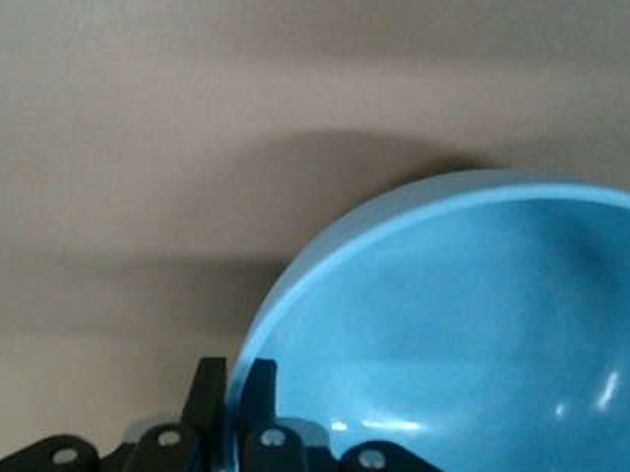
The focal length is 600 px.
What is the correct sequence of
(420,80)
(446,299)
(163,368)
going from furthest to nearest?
(163,368)
(446,299)
(420,80)

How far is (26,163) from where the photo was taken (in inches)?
6.89

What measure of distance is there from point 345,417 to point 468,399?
1.57 inches

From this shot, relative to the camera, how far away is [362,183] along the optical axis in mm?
178

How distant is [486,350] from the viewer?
0.639ft

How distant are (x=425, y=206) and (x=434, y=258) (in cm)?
5.8

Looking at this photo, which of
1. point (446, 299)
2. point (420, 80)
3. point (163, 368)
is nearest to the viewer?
point (420, 80)

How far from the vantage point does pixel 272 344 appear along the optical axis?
17.5 centimetres

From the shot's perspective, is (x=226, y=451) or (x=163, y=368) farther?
(x=163, y=368)

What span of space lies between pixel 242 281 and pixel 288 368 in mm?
32

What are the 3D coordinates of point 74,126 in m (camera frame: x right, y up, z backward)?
(-0.072, 0.032, -0.170)

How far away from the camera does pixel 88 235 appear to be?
0.187 m

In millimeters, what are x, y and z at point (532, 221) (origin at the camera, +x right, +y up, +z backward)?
(62, 4, -174)

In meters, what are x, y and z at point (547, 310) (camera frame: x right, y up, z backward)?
(0.070, -0.022, -0.186)

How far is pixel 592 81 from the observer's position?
0.164 m

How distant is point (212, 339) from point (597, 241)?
0.123m

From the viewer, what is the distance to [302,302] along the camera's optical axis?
180mm

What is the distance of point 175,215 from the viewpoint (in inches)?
7.20

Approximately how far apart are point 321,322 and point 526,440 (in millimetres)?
73

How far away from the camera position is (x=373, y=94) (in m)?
0.166

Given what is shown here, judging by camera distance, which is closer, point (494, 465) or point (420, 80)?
point (420, 80)
